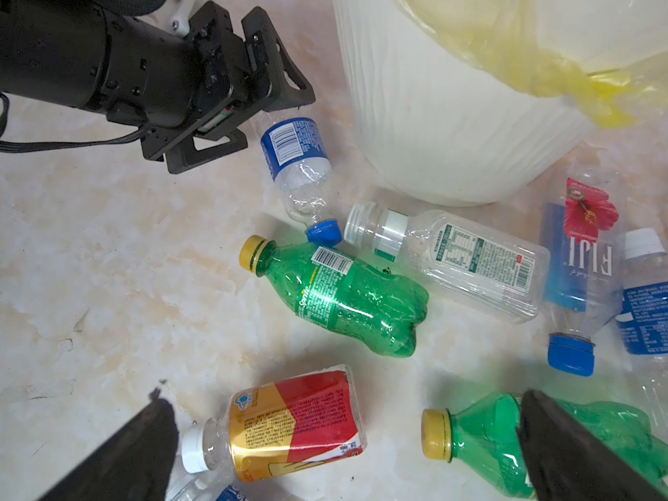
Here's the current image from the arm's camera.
* **distance from camera to the point at (642, 8):** 10.9 cm.
* **dist the point at (40, 488) to the point at (417, 48):** 42.6 cm.
* **nearest to cam (the point at (258, 458)|the point at (444, 93)):** The point at (444, 93).
* **distance the point at (629, 91) to the point at (426, 493):** 29.2 cm.
* **closer to viewer the point at (426, 493) vs the point at (417, 48):** The point at (417, 48).
* **the point at (629, 91) z distance from camera:** 14.2 cm.
